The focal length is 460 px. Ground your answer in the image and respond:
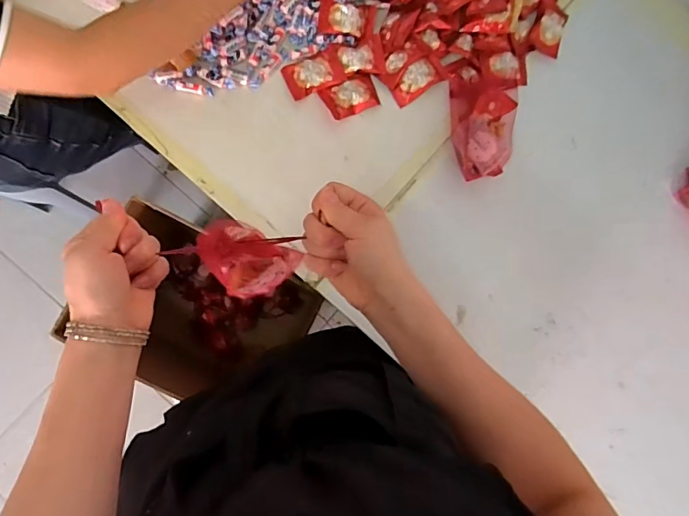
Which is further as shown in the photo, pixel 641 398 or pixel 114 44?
pixel 641 398

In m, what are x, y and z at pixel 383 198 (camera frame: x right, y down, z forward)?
(0.053, -0.082, 0.638)

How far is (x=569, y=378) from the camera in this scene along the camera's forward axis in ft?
2.12

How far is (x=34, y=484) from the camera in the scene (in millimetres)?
301

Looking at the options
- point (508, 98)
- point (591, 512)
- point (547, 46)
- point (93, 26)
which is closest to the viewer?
point (591, 512)

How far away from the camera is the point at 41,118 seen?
750 mm

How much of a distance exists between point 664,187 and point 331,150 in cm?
49.7

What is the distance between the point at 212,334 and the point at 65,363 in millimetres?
975

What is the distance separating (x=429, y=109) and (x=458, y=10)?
0.429ft

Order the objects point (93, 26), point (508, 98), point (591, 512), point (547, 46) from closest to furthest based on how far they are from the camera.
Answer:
point (591, 512), point (93, 26), point (508, 98), point (547, 46)

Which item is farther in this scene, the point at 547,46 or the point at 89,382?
the point at 547,46

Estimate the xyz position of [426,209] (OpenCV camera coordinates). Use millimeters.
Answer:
(114, -67, 642)

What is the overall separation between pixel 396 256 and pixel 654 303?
1.592ft

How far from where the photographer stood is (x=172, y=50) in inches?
21.12

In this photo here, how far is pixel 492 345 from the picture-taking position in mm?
638

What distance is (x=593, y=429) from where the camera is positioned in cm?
64.2

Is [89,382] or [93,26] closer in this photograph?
[89,382]

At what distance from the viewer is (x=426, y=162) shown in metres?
0.64

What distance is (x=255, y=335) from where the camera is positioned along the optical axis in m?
1.37

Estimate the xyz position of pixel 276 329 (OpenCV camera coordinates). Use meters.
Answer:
(-0.199, 0.208, 1.338)

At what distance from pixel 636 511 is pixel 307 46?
0.78 metres

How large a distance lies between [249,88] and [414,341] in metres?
0.44

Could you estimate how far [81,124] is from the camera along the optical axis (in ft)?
2.58
